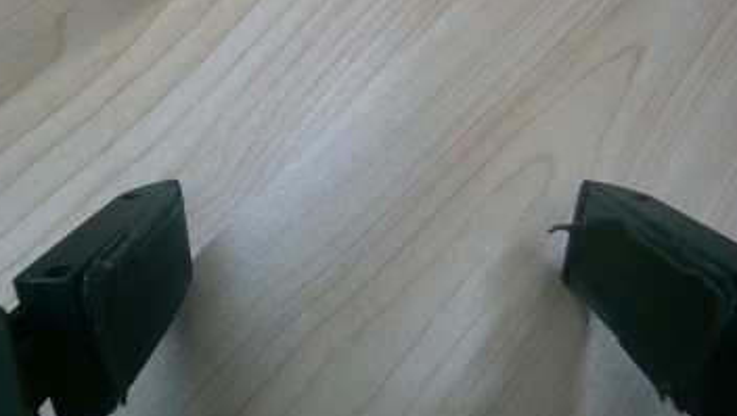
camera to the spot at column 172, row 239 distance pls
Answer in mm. 80 millimeters
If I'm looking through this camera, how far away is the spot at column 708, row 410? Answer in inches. 2.5 inches
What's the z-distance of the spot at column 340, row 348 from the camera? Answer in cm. 9.2 centimeters
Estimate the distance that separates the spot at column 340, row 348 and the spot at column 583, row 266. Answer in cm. 5.0 centimeters
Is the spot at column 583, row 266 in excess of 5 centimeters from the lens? yes
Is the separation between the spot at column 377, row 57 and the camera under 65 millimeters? no
